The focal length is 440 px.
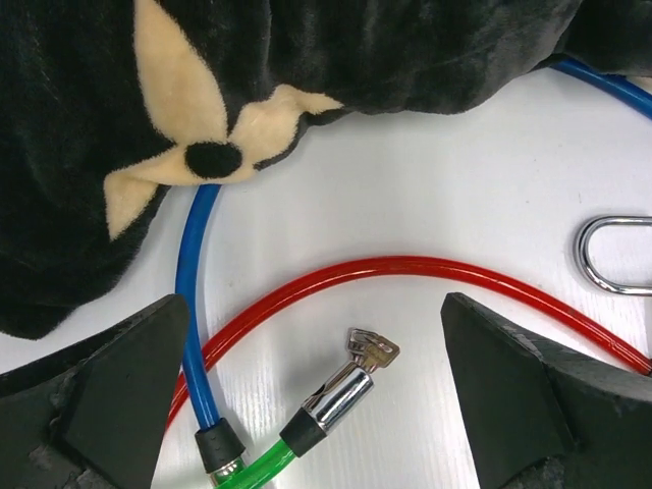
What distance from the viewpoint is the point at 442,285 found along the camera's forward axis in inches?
11.44

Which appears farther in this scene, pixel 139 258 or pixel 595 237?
pixel 595 237

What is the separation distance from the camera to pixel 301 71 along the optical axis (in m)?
0.220

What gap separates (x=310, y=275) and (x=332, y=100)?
107mm

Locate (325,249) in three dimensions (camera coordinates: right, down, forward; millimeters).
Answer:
(0, 3, 289)

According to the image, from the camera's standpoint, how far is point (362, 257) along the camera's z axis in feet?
0.952

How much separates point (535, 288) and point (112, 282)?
265 mm

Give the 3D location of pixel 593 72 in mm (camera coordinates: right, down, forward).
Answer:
(194, -124, 319)

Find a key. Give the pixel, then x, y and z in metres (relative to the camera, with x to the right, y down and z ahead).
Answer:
[371,349], at (0.027, 0.063, 0.263)

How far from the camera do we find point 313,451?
26.6cm

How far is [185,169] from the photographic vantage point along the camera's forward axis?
24.3 cm

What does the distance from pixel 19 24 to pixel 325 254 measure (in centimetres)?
19.2

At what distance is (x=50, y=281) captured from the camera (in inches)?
9.24

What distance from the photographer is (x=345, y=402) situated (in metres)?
0.244

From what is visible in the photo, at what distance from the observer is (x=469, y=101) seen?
10.20 inches

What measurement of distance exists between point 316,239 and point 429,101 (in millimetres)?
110

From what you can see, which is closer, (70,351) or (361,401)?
(70,351)
